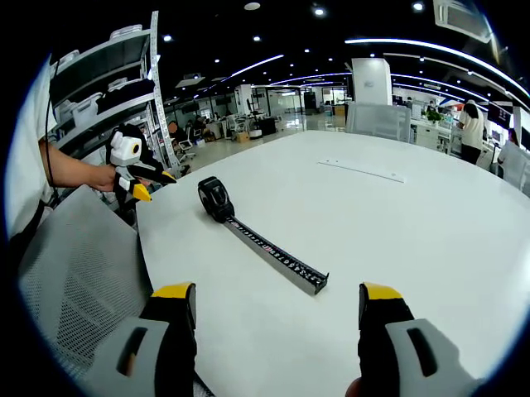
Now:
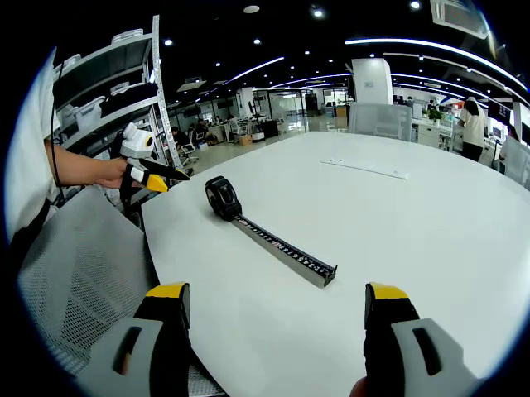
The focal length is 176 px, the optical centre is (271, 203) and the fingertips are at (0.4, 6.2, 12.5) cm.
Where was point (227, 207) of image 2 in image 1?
[219, 208]
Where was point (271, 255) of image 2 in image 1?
[262, 259]
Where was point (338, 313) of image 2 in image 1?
[329, 320]
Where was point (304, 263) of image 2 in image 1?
[295, 269]
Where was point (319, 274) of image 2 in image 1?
[310, 281]
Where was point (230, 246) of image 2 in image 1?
[222, 249]
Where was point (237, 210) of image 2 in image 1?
[229, 212]
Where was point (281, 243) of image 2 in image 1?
[272, 248]
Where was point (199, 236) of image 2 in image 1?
[192, 237]
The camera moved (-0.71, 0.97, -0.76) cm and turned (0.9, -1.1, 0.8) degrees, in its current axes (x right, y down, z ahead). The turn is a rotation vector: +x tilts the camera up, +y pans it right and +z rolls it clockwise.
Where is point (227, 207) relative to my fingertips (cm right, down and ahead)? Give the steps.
In image 1: (219, 208)
Lens distortion: small
Without the rotation = (219, 208) rotated by (-0.9, 1.1, -0.8) degrees = (223, 211)
Disparity in x = 223 - 227 = -4 px, too small to triangulate
Depth by eye ≈ 34.6 cm
Right of the camera ≈ -9.0 cm
Down from the camera ≈ 0.8 cm
From the fingertips = (right, down, depth) - fingertips = (-9.0, 0.8, 34.6) - (0.4, 6.2, 12.5) = (-9.4, -5.4, 22.1) cm
If I closed now, would that point be between the fingertips? no
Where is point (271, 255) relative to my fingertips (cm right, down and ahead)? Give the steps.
In image 1: (262, 259)
Lens distortion: small
Without the rotation = (262, 259) rotated by (-0.9, 1.1, -0.8) degrees = (266, 262)
Disparity in y = 262 - 255 = 7 px, too small to triangulate
Depth by eye ≈ 26.4 cm
Right of the camera ≈ -0.1 cm
Down from the camera ≈ 8.0 cm
From the fingertips = (right, down, depth) - fingertips = (-0.1, 8.0, 26.4) - (0.4, 6.2, 12.5) = (-0.5, 1.8, 13.9) cm
If I closed now, would that point be between the fingertips? no
